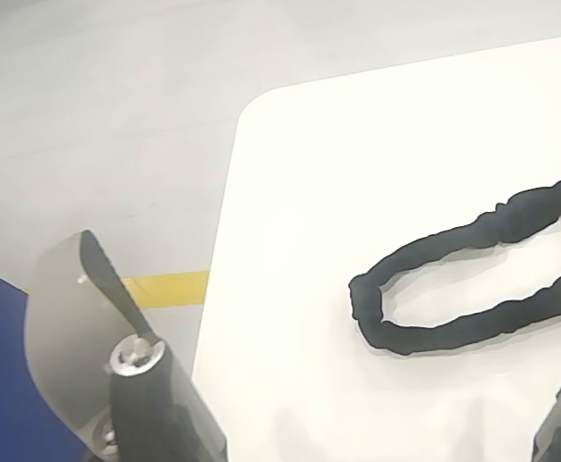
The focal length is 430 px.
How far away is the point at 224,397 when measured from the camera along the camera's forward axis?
334mm

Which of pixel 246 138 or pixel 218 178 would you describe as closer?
pixel 246 138

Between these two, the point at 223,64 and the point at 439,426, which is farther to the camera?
the point at 223,64

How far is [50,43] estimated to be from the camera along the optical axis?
8.105 feet

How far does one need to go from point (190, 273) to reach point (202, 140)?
53.3cm

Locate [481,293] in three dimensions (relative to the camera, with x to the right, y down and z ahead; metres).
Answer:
(0.151, 0.048, 0.302)

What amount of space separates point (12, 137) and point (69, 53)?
0.579 m

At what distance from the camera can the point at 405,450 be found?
26.2 centimetres

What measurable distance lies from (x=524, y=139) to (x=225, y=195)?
0.297 metres

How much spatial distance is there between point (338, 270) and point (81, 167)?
1.585 m

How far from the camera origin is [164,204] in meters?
1.471

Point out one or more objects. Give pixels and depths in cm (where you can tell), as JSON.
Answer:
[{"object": "tabletop", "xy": [444, 146], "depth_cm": 39.4}, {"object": "chain lock", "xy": [523, 207]}]

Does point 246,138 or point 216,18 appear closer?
point 246,138

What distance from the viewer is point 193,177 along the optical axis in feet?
4.922

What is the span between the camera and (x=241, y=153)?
0.482 metres

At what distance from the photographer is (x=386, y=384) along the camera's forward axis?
0.955 ft

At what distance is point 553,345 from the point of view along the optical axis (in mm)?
261

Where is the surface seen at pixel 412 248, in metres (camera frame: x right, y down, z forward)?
(0.102, 0.014, 0.324)
